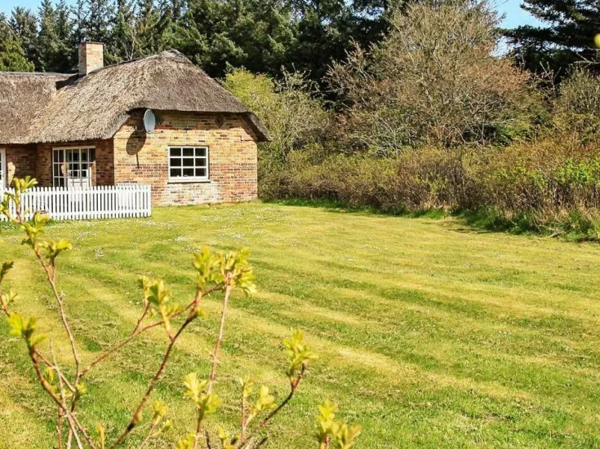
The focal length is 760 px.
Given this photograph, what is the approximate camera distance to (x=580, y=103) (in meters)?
22.7

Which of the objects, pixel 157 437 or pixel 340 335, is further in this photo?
pixel 340 335

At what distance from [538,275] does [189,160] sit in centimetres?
1504

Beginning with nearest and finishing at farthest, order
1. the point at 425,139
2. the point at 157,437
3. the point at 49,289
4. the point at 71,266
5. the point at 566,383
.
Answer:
the point at 157,437 → the point at 566,383 → the point at 49,289 → the point at 71,266 → the point at 425,139

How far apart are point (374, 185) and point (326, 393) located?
15.3m

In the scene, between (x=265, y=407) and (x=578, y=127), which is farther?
(x=578, y=127)

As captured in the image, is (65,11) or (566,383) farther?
(65,11)

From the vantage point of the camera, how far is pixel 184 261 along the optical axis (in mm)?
11809

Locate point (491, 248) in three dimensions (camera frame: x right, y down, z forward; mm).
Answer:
(3100, 407, 13262)

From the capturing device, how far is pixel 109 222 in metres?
18.1

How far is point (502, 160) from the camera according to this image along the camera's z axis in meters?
17.3

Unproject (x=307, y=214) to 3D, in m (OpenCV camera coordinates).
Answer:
(0.14, -0.25, 19.91)

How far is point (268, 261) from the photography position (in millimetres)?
11778

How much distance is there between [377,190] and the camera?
2115 centimetres

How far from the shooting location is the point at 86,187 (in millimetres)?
21726

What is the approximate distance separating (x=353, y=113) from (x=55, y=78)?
37.7 feet

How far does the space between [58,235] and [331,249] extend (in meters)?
5.96

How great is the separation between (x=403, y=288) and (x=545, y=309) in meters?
1.70

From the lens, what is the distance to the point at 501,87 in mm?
24783

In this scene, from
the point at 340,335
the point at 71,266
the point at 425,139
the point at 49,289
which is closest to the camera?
the point at 340,335

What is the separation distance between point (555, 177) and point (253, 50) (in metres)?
27.7

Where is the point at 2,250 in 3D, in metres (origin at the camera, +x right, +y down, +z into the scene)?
(-5.32, 0.47, 12.97)

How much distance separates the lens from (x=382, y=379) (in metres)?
6.57
